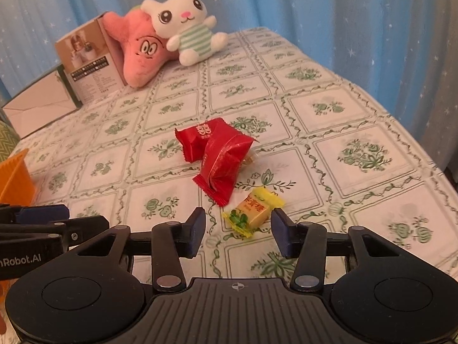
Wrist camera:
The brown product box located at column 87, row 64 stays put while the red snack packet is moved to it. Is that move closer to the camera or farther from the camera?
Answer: farther
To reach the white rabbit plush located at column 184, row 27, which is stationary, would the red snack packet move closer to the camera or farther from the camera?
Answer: farther
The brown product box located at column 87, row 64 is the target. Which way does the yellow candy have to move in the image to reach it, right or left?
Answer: left
